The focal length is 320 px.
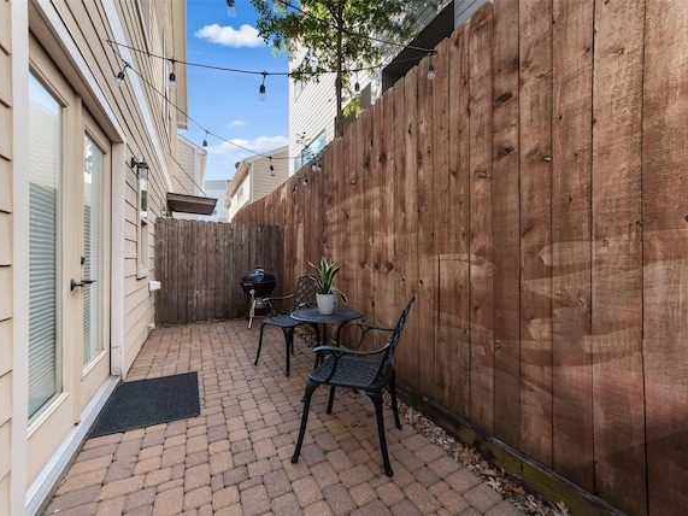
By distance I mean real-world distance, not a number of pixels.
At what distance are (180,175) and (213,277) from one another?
8.27 meters

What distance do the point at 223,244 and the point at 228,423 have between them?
4178 millimetres

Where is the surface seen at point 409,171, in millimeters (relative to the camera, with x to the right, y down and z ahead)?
(533, -705, 2593)

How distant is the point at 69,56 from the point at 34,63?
9.5 inches

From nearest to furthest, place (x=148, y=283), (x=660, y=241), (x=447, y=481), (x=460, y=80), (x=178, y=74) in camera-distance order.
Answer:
(x=660, y=241)
(x=447, y=481)
(x=460, y=80)
(x=148, y=283)
(x=178, y=74)

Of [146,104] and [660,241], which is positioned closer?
[660,241]

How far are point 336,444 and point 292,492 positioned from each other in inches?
18.2

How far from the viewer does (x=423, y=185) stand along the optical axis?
7.97 feet

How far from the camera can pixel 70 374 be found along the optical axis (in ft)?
6.96

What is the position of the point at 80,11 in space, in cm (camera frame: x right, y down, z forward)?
(-166, -155, 203)

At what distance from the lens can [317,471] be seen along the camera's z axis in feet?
5.99

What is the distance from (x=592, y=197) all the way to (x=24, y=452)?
8.60ft

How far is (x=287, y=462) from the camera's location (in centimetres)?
191

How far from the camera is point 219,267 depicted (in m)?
5.95

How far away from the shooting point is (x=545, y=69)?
1.58 metres

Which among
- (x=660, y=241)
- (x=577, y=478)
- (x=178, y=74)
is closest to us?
(x=660, y=241)

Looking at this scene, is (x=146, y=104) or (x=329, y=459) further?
(x=146, y=104)

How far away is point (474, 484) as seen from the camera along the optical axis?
171 centimetres

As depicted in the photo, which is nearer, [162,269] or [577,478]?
[577,478]

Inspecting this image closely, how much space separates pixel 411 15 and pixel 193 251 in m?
5.27

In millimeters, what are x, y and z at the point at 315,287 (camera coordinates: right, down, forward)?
(-356, 365, 3930)

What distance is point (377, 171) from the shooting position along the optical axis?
304 cm

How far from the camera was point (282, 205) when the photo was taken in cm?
623
